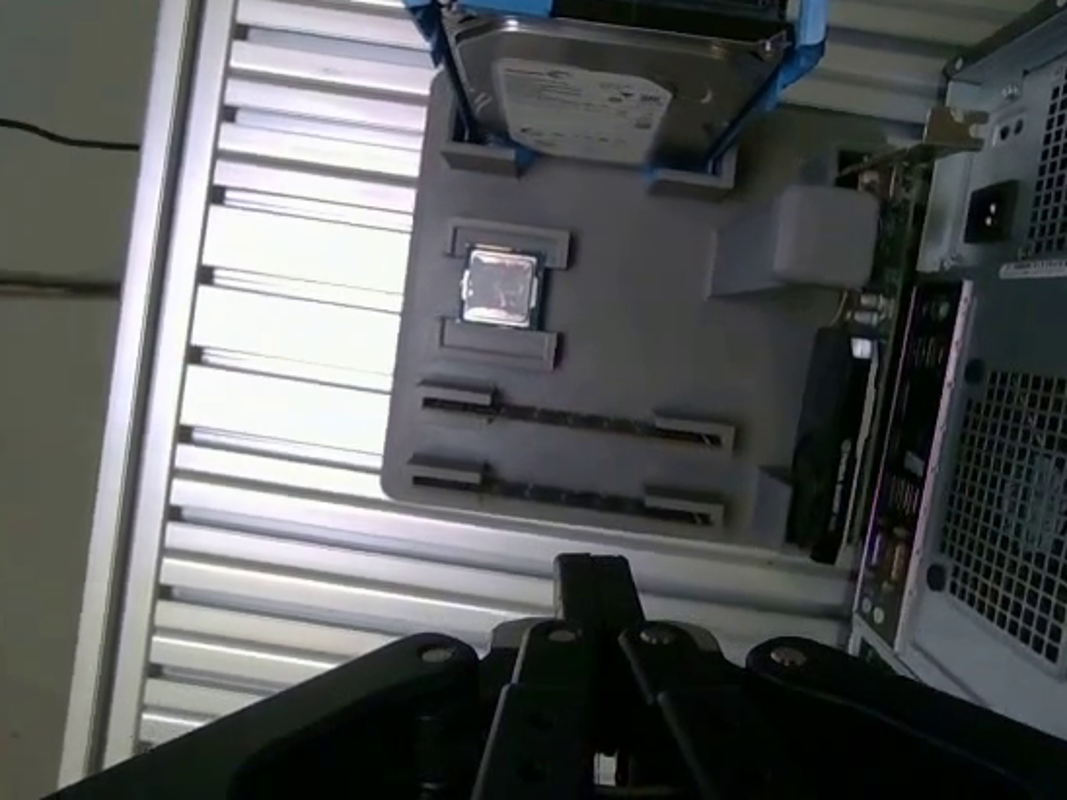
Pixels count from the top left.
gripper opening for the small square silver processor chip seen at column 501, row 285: 35 millimeters
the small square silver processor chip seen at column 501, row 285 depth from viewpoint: 350 millimeters
